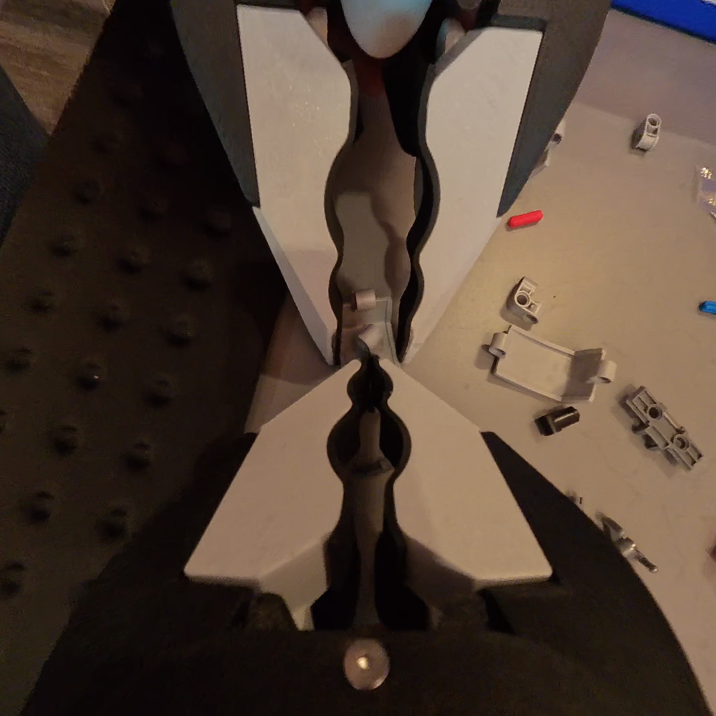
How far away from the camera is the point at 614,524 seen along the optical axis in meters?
0.141

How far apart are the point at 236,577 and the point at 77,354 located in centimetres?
11.1

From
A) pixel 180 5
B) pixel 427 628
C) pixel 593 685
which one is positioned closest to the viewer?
pixel 593 685

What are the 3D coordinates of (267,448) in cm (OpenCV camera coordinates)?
(-2.1, 2.2, 8.8)

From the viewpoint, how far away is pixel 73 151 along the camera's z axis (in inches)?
6.17

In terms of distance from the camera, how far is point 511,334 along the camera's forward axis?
16.7cm

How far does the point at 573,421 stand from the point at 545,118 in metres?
0.108

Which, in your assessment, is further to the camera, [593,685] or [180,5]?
[180,5]

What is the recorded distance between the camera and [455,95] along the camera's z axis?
101mm

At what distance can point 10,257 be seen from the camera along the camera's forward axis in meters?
0.143

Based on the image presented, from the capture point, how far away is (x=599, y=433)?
0.525 feet

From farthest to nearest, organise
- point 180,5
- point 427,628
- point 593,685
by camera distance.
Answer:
point 427,628, point 180,5, point 593,685

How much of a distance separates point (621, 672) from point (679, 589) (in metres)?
0.145

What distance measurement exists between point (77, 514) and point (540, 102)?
0.176 m

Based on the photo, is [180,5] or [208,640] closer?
[208,640]

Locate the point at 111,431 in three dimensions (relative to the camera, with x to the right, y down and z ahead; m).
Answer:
(-0.080, 0.025, 0.128)

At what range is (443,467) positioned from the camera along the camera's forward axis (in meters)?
0.082

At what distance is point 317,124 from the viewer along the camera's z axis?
0.103 m

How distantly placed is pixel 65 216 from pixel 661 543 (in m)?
0.263

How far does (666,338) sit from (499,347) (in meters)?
0.086

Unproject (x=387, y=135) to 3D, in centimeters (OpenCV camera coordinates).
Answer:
(1.5, -10.3, 19.4)

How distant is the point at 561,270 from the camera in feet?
0.593
